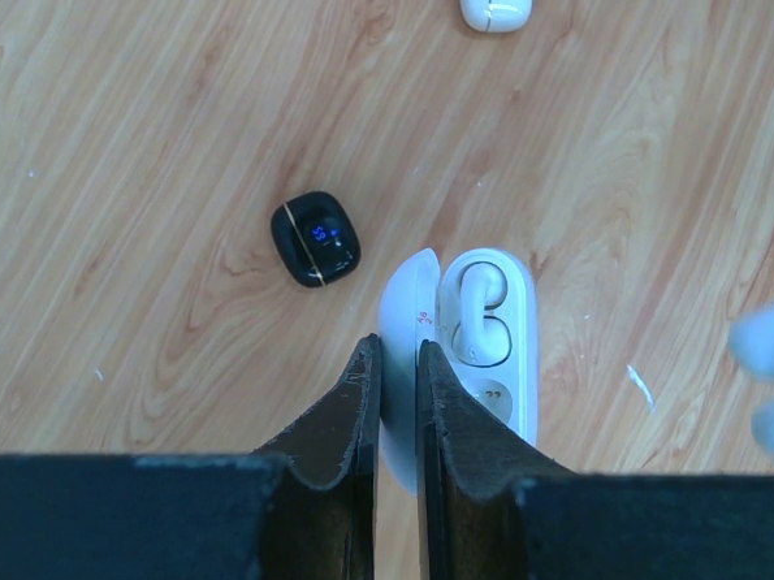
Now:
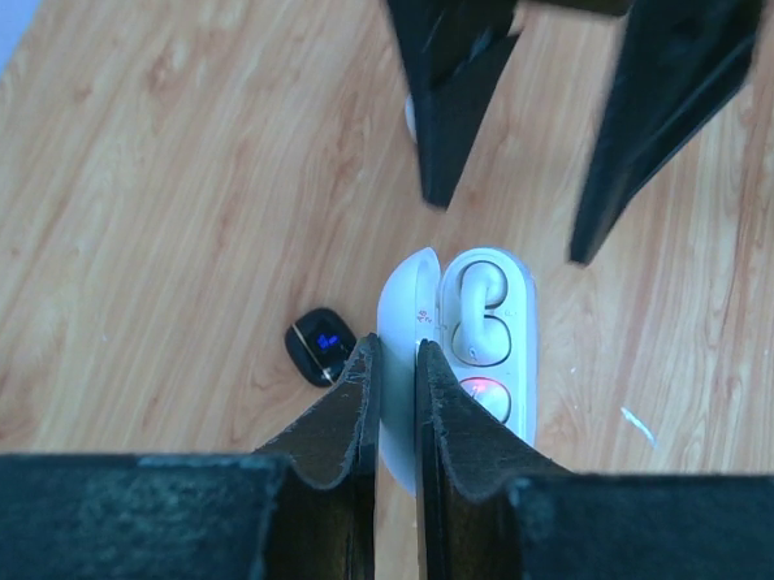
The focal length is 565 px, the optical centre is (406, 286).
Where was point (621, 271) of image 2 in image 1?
[657, 221]
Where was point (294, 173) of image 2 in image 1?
[307, 16]
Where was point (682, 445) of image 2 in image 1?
[678, 412]
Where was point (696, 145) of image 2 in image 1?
[765, 96]
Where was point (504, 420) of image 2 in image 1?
moved
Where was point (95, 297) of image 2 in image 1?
[23, 118]
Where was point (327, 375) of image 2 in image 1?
[318, 275]
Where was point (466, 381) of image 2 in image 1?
moved
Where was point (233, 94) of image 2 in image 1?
out of view
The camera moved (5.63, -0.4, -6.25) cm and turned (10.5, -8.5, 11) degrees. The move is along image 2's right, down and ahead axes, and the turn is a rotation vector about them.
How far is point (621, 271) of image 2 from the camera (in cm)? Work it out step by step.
In image 1: (657, 221)
Lens distortion: small
With the camera's turn undone = (657, 221) rotated by (-10.5, 8.5, -11) degrees = (752, 265)
Parallax in x = 752 − 621 = 131 px
Pixels from centre = 752 − 406 = 346 px
Depth = (focal length × move right − pixels from centre × move ahead) / parallax = (565 × 5.63 − 346 × (-6.25)) / 131 = (3180.95 − (-2162.5)) / 131 = 5343.45 / 131 = 40.8 cm
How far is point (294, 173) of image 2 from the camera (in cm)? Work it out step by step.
In image 1: (307, 16)
Lens distortion: small
With the camera's turn undone = (307, 16) rotated by (-10.5, 8.5, -11) degrees = (359, 151)
Parallax in x = 359 − 294 = 65 px
Pixels from centre = 359 − 406 = -47 px
Depth = (focal length × move right − pixels from centre × move ahead) / parallax = (565 × 5.63 − (-47) × (-6.25)) / 65 = (3180.95 − 293.75) / 65 = 2887.2 / 65 = 44.4 cm
